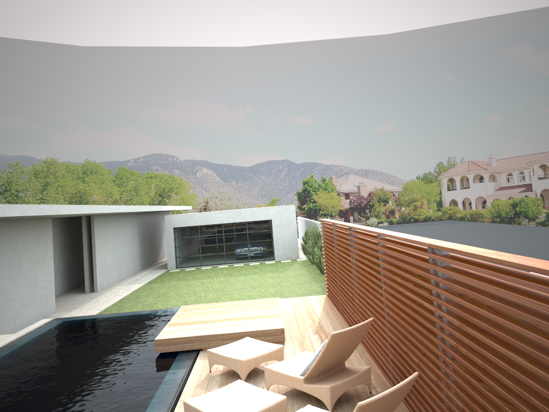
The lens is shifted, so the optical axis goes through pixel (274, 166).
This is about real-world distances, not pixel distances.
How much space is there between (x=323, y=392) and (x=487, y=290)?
97.7 inches

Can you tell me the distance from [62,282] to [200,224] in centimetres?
758

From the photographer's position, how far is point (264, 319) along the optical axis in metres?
8.00

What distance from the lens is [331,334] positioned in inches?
186

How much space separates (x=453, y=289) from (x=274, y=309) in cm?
559

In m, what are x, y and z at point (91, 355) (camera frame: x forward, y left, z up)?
(7.58, 2.92, -3.03)

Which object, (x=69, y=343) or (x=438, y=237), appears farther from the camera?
(x=438, y=237)

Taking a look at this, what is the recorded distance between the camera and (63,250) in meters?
19.0

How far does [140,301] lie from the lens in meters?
15.6

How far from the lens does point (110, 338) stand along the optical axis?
28.1 ft

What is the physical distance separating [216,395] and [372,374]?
2042 millimetres

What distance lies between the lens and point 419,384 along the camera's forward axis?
14.5ft

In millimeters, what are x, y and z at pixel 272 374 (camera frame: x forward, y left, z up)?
(5385, 27, -2368)

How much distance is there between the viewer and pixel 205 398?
474 cm

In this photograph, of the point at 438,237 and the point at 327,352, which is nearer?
the point at 327,352

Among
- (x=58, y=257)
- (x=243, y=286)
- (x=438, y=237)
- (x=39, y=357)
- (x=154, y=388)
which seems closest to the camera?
(x=154, y=388)

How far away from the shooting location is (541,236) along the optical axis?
30.3 metres

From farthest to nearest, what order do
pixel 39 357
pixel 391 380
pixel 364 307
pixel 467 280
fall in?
pixel 39 357
pixel 364 307
pixel 391 380
pixel 467 280

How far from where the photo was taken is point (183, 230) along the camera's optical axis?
2467cm

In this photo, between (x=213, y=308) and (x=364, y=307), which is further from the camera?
(x=213, y=308)

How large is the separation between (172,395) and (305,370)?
1.72 m

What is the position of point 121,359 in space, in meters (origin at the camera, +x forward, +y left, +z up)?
(7.25, 2.34, -2.95)

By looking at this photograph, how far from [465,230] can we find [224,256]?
23.2m
